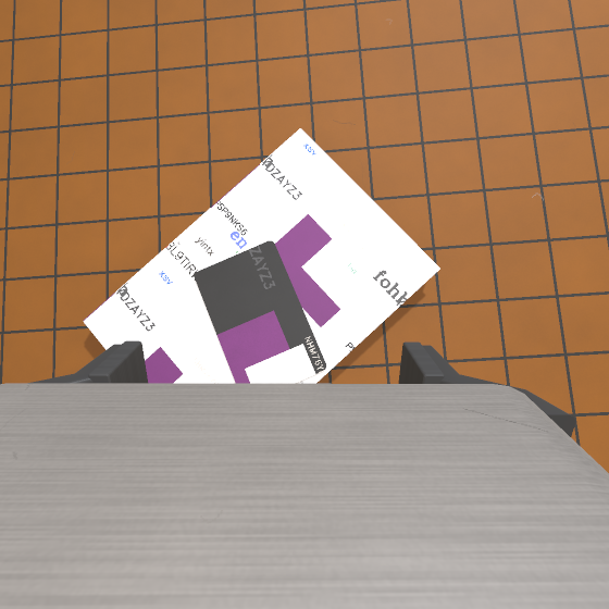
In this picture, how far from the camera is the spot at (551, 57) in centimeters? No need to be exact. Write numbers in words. twenty-four centimetres
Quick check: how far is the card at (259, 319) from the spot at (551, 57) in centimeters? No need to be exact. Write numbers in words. twenty-six centimetres
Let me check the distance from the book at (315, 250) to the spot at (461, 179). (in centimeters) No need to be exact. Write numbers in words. eleven centimetres
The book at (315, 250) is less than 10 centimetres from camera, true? no
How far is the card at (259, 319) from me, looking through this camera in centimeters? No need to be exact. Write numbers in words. twenty-one centimetres
